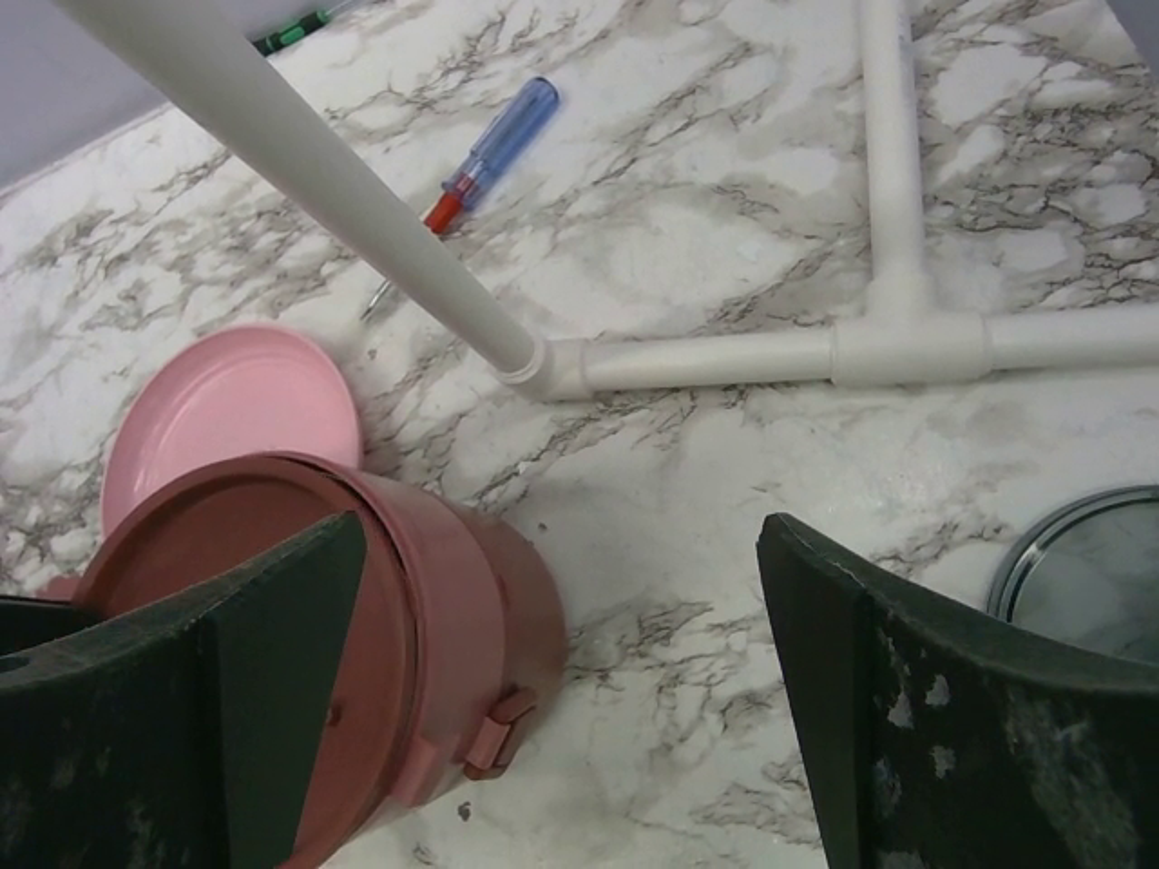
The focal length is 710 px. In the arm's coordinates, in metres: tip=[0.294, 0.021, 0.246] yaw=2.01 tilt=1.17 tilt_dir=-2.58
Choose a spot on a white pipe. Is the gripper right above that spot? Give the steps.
White pipe: pixel (178, 44)
Where the gripper would land: (716, 598)
Gap right in the picture ≈ -0.077 m
Gap up in the picture ≈ 0.113 m
Picture right, in the arm's axes = (cos(yaw), sin(yaw)) = (cos(2.01), sin(2.01)) = (-0.425, 0.905)
Picture up, in the arm's axes = (-sin(yaw), cos(yaw)) = (-0.905, -0.425)
Move = gap right × picture right + gap up × picture up = -0.077 × (-0.425, 0.905) + 0.113 × (-0.905, -0.425) = (-0.070, -0.118) m
New position = tip + move = (0.294, 0.021) + (-0.070, -0.118) = (0.224, -0.097) m
Distance to move = √((-0.070)² + (-0.118)²) = 0.137 m
Lined up (within 0.02 m)? 0.137 ≥ 0.02, so no
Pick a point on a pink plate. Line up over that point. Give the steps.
Pink plate: pixel (256, 388)
Where the gripper would land: (716, 598)
Gap right in the picture ≈ -0.296 m
Gap up in the picture ≈ 0.148 m
Picture right, in the arm's axes = (cos(yaw), sin(yaw)) = (cos(2.01), sin(2.01)) = (-0.425, 0.905)
Picture up, in the arm's axes = (-sin(yaw), cos(yaw)) = (-0.905, -0.425)
Move = gap right × picture right + gap up × picture up = -0.296 × (-0.425, 0.905) + 0.148 × (-0.905, -0.425) = (-0.008, -0.331) m
New position = tip + move = (0.294, 0.021) + (-0.008, -0.331) = (0.286, -0.310) m
Distance to move = √((-0.008)² + (-0.331)²) = 0.331 m
Already lined up (within 0.02 m)? 0.331 ≥ 0.02, so no
